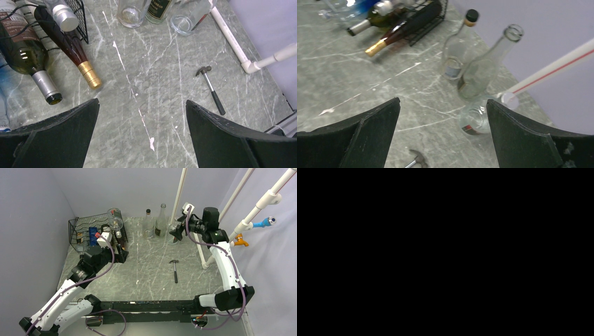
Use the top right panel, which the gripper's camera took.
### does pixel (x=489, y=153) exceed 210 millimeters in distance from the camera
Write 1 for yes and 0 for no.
1

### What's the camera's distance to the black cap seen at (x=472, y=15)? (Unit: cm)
31.4 centimeters

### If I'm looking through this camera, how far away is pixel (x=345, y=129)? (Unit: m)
0.073 meters

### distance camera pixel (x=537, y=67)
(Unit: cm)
48.8 centimeters

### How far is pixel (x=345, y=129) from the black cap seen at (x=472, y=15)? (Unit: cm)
30.8 centimeters

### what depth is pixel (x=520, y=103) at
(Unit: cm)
54.4 centimeters

